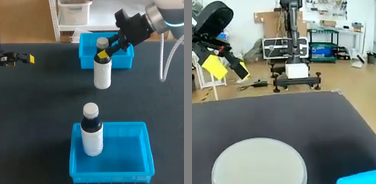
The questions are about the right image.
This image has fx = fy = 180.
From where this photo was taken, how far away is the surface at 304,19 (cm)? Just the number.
404.4
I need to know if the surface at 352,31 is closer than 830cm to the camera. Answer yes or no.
Yes.
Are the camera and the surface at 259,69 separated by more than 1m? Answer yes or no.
Yes.
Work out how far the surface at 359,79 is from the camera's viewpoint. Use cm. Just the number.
296.5
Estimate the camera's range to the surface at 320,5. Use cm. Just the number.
393.4
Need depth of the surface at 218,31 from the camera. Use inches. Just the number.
13.5
